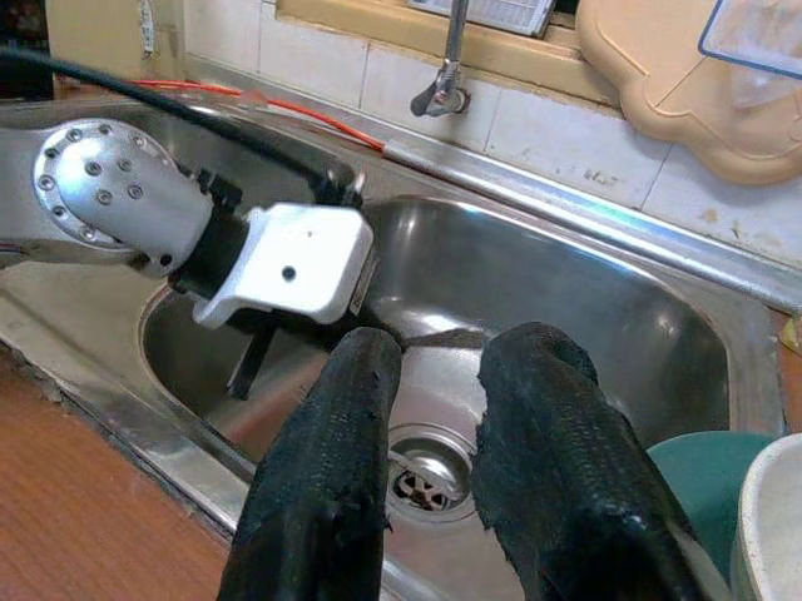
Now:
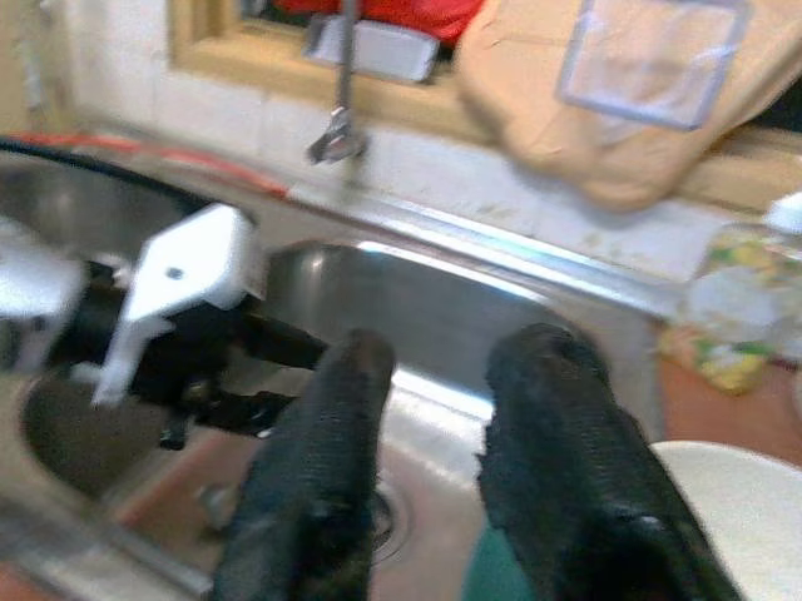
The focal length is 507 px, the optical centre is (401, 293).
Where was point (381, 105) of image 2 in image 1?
[489, 59]
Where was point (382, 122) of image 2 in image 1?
[489, 77]
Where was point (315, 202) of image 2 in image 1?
[412, 158]
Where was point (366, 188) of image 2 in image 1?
[466, 146]
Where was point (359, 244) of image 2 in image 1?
[454, 205]
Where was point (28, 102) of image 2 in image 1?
[143, 46]
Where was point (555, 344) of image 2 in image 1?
on the gripper
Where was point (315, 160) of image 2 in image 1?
[415, 114]
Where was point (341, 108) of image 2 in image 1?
[446, 60]
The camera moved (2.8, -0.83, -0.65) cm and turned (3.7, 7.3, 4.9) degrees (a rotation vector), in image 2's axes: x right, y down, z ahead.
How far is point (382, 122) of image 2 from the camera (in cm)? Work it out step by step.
Same point in image 1: (489, 77)
Lens distortion: small
Without the rotation = (489, 77) rotated by (-3.7, -7.3, -4.9) degrees = (406, 113)
Disparity in x = 406 - 382 = 24 px
Pixels from centre = 406 - 401 = 5 px
Depth = (focal length * move right - pixels from centre * move ahead) / disparity = (507 * 2.8 - 5 * (-0.65)) / 24 = (1419.6 - (-3.25)) / 24 = 1422.85 / 24 = 59.3 cm
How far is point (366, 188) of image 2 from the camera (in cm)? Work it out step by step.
Same point in image 1: (466, 146)
Lens distortion: small
Without the rotation = (466, 146) rotated by (-3.7, -7.3, -4.9) degrees = (389, 180)
Disparity in x = 389 - 366 = 23 px
Pixels from centre = 389 - 401 = -12 px
Depth = (focal length * move right - pixels from centre * move ahead) / disparity = (507 * 2.8 - (-12) * (-0.65)) / 23 = (1419.6 - 7.8) / 23 = 1411.8 / 23 = 61.4 cm
